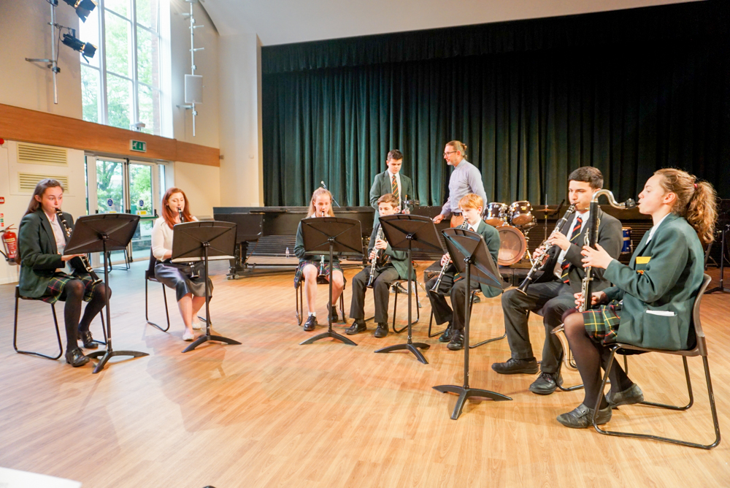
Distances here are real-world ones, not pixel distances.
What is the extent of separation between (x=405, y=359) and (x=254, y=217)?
3901 millimetres

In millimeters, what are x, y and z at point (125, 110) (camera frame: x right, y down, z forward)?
(-4174, -2319, 8742)

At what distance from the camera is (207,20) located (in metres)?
10.2

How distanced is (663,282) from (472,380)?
4.43 feet

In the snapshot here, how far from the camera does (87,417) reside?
256 centimetres

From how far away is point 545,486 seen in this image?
192 centimetres

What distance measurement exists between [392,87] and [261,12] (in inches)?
116

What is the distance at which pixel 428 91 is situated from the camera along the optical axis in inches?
402

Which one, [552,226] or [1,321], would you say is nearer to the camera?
[1,321]

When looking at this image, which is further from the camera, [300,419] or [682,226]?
[300,419]

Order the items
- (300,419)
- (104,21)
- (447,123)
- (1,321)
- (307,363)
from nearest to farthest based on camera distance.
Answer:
(300,419) < (307,363) < (1,321) < (104,21) < (447,123)

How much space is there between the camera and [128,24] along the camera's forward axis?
8781 millimetres

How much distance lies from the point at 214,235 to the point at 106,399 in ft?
4.18

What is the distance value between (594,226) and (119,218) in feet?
9.35

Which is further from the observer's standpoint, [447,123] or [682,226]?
[447,123]

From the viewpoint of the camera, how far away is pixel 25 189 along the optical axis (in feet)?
22.9

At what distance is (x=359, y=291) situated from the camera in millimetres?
4086

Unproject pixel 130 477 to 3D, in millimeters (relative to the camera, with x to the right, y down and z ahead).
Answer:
(-936, 931, 2004)

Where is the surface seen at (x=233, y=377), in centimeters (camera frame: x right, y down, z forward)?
(-82, 83, 313)

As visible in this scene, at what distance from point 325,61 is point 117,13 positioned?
3790mm

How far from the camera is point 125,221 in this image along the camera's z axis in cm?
334

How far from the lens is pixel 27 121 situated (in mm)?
6852

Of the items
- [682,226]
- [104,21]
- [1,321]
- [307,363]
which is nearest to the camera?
[682,226]
